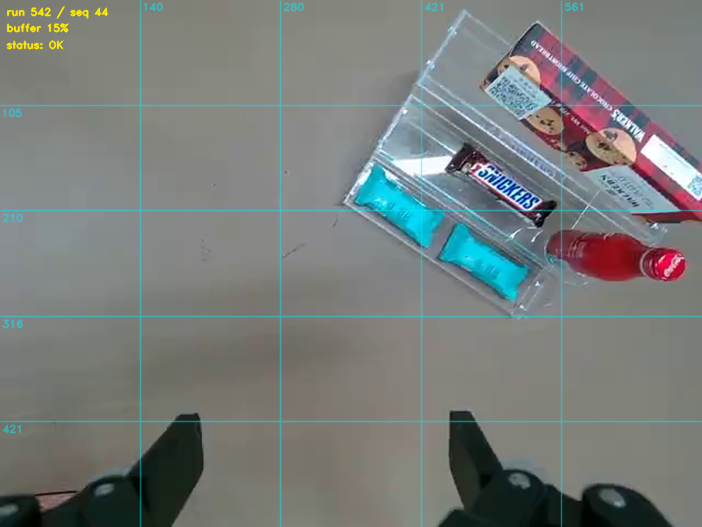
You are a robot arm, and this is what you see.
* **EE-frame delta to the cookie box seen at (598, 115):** 227 mm right, 161 mm up and 241 mm forward
